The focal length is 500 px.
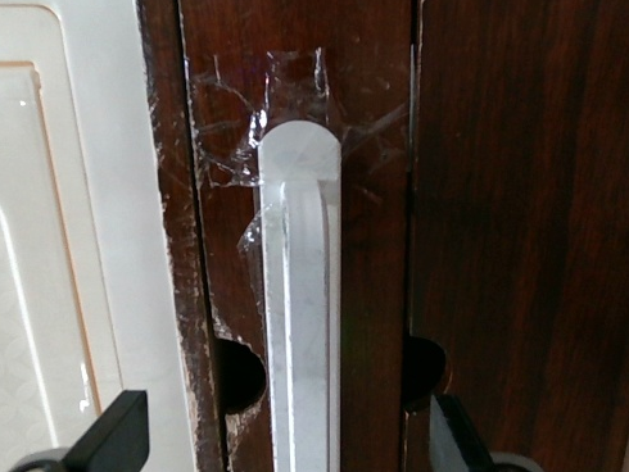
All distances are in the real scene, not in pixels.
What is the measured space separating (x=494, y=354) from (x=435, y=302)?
40 mm

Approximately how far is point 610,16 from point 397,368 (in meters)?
0.160

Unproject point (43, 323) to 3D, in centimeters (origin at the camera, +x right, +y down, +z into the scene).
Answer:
(-11.5, 3.7, 21.3)

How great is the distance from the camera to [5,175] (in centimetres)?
19.0

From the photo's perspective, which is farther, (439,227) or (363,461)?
(363,461)

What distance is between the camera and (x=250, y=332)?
210 millimetres

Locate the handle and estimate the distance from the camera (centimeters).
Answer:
(302,340), 17.3 centimeters

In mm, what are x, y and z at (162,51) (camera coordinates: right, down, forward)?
(-52, -63, 168)

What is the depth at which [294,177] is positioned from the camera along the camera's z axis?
7.17 inches

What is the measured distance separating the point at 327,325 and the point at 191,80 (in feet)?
0.321

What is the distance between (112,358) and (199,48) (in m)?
0.138

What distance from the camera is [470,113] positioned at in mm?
181

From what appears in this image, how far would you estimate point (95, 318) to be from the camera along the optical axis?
0.213 meters

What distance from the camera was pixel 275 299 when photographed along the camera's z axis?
0.191 meters

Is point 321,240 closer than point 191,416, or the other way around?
point 321,240

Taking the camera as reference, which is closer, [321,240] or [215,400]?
[321,240]

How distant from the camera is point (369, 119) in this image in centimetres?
18.1

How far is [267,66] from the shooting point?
0.172 meters
